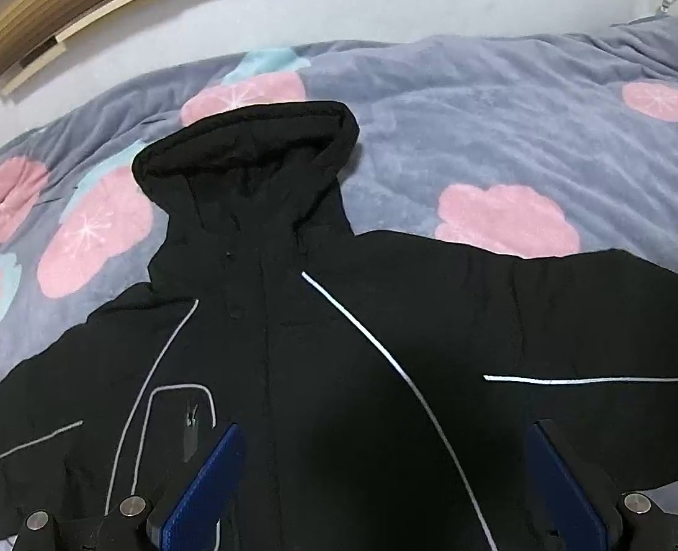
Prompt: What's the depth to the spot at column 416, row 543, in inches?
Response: I'd estimate 8.8 inches.

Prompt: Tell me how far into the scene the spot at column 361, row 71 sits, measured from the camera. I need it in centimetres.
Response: It's 53.7 centimetres away.

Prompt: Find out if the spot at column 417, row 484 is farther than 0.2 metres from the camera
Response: yes

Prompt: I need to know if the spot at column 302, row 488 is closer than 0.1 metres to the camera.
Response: no

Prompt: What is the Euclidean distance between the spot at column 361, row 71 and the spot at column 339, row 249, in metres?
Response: My estimate is 0.340 metres.

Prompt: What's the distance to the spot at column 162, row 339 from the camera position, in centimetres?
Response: Depth: 35.5 centimetres.

